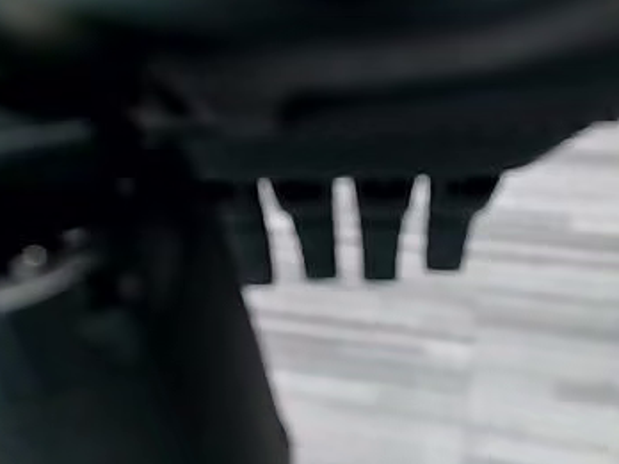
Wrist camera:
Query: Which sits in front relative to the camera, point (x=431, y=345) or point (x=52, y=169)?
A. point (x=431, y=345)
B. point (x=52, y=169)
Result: B
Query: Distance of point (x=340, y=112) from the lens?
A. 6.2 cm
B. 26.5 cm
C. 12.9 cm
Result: A
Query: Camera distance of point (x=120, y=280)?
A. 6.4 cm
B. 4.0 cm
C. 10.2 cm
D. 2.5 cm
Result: A
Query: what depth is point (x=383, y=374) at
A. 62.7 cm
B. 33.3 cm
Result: A
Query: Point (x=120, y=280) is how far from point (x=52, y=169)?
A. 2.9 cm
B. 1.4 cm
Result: B
